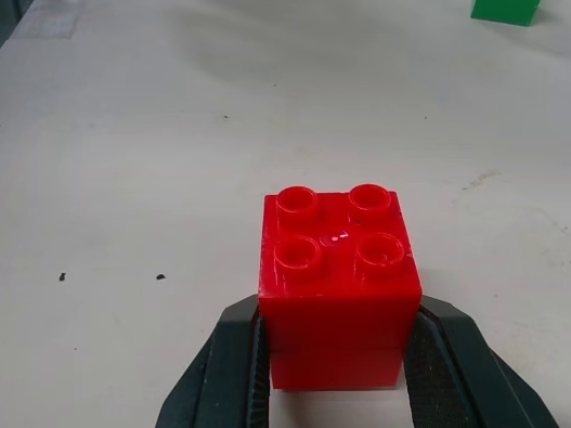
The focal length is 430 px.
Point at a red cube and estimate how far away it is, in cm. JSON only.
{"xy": [338, 286], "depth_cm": 7.9}
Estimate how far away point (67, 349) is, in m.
0.111
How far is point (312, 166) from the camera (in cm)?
15.0
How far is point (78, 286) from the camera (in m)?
0.122
